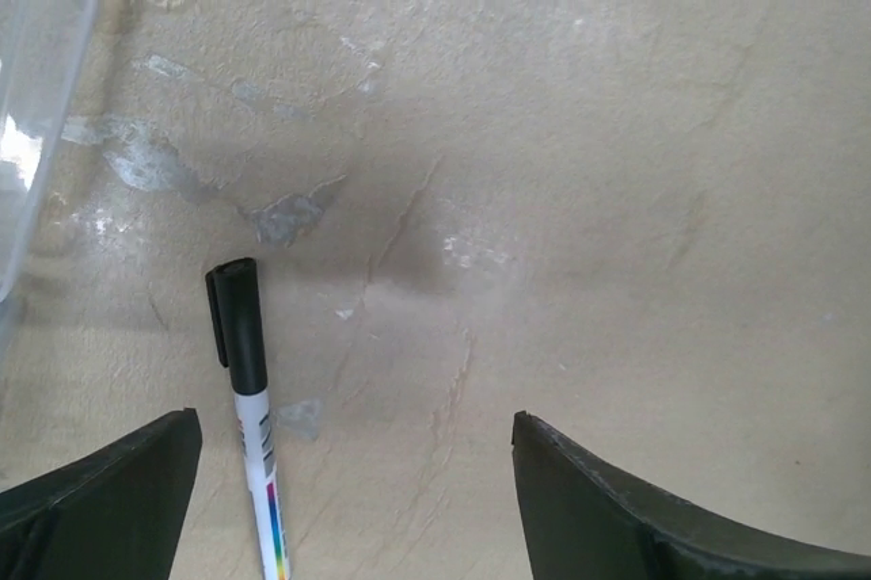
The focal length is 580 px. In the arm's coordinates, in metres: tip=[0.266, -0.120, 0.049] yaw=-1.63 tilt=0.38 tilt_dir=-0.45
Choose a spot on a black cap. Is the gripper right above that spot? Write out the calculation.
Black cap: at (232, 278)
Going straight down, the gripper lands at: (337, 348)
Error right in the image ≈ -0.029 m
Error up in the image ≈ 0.029 m
Image right, in the arm's axes = (cos(yaw), sin(yaw)) = (cos(-1.63), sin(-1.63)) = (-0.059, -0.998)
Image up, in the arm's axes = (-sin(yaw), cos(yaw)) = (0.998, -0.059)
Move = error right · image right + error up · image up = -0.029 · (-0.059, -0.998) + 0.029 · (0.998, -0.059) = (0.031, 0.027) m
Goal = tip + move = (0.266, -0.120) + (0.031, 0.027) = (0.297, -0.093) m
Length of the move = √(0.031² + 0.027²) = 0.041 m
Lined up (within 0.02 m)? 0.041 ≥ 0.02, so no
